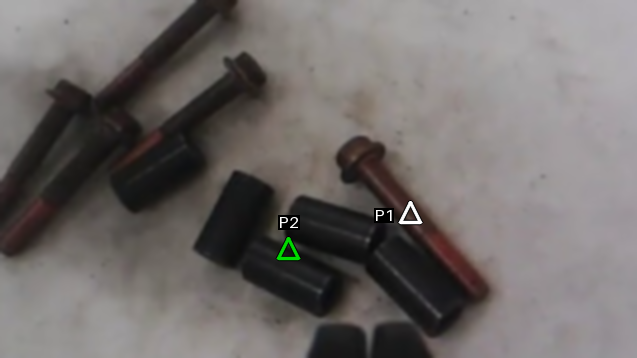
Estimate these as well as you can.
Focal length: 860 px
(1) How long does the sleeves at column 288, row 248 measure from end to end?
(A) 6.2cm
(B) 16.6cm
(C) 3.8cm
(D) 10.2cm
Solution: C
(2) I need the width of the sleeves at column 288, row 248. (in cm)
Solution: 1.7cm
